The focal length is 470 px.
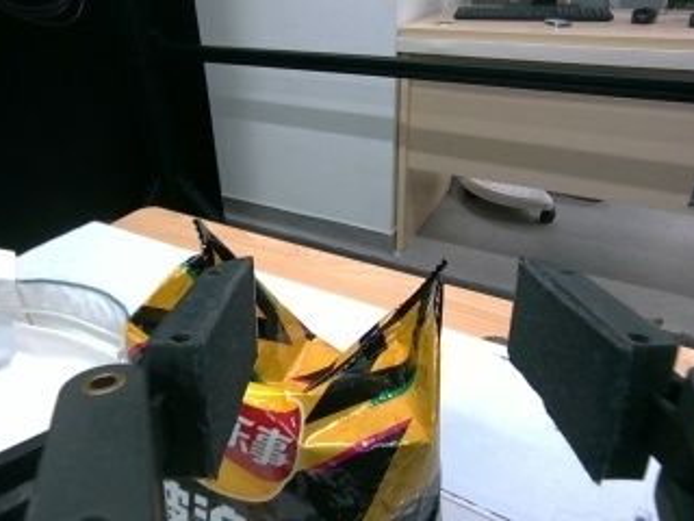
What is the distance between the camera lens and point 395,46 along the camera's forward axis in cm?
132.0

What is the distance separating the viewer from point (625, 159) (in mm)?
1225

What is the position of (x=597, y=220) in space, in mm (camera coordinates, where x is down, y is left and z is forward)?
(-156, -977, 1837)

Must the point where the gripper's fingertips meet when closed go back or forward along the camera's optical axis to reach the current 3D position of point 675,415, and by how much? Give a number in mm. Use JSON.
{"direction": "back", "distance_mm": 48}

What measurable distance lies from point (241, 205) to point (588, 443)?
1891mm

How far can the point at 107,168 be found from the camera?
1473mm

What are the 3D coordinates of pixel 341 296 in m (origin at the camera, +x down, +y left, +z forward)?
(0.038, 0.006, 0.503)

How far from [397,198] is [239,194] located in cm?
67.5

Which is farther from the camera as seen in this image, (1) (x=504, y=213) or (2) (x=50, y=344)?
(1) (x=504, y=213)

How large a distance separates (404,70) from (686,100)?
53.6cm

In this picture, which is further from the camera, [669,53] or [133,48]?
[133,48]

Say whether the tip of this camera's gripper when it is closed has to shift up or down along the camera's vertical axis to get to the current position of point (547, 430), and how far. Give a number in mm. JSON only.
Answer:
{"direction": "down", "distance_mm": 116}

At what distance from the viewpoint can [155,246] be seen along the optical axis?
572 mm

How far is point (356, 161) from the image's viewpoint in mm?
1574

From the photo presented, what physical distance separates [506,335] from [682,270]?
1447 millimetres

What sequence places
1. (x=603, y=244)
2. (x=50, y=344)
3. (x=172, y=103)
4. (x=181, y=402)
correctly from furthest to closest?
(x=603, y=244) > (x=172, y=103) > (x=50, y=344) > (x=181, y=402)

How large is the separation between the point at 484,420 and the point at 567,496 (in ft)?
0.230

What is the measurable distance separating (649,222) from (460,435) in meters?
1.856

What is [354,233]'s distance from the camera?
172.2cm

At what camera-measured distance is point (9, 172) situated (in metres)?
1.258

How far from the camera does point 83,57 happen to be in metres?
1.332

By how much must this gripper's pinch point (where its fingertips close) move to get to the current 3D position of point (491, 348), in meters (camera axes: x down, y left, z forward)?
(0.070, -0.117, 0.298)

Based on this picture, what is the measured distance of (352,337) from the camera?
1.396 feet

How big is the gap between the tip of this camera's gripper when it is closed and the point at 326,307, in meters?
0.356

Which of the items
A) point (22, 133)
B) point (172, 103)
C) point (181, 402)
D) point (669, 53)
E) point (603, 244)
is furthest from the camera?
point (603, 244)

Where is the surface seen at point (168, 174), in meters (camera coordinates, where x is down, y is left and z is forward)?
(-0.286, 0.597, 1.565)

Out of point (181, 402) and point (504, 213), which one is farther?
point (504, 213)
